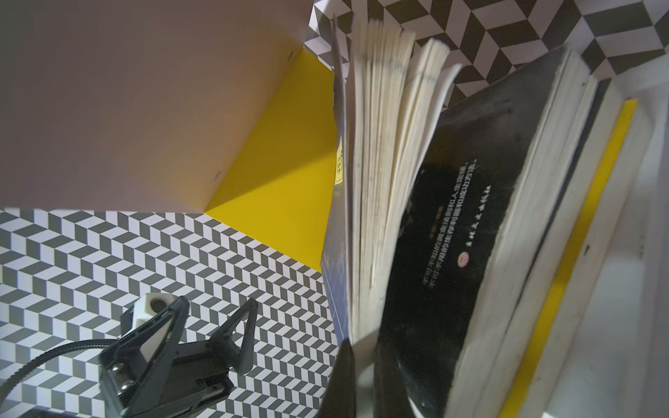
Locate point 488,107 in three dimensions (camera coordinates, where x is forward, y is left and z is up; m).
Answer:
(0.117, -0.075, 0.049)

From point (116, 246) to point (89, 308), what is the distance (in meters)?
0.110

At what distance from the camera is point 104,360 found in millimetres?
206

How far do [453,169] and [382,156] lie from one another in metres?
0.066

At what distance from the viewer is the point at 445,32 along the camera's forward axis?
0.827ft

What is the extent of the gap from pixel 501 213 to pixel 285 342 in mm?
600

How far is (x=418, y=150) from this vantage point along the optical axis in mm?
83

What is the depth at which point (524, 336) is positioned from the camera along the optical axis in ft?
0.312

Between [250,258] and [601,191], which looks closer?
[601,191]

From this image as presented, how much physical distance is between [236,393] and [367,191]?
25.28 inches

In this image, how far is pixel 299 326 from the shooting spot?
1.928ft

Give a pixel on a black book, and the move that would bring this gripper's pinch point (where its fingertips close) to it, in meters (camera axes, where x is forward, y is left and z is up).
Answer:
[452,235], offset (0.015, -0.053, 0.040)

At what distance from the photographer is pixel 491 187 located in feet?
0.325

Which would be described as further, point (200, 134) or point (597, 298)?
point (200, 134)

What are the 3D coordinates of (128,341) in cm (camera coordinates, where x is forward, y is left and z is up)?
(21.6, 19.5, -11.1)

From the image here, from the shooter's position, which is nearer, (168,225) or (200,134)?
(200,134)

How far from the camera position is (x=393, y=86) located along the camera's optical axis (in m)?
0.078

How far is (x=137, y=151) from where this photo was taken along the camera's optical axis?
9.8 centimetres
